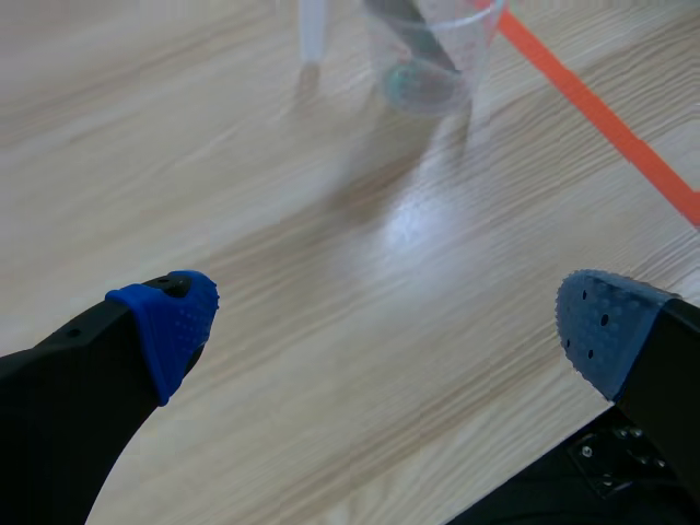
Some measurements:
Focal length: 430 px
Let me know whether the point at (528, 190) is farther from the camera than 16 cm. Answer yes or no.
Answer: Yes.
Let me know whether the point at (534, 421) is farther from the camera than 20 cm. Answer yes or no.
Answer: Yes.
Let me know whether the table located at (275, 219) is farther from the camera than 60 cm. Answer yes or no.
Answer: No.
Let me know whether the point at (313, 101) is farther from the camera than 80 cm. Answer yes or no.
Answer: No.
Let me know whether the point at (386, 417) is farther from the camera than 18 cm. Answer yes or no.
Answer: Yes.
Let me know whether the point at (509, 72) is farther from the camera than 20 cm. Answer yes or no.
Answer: Yes.
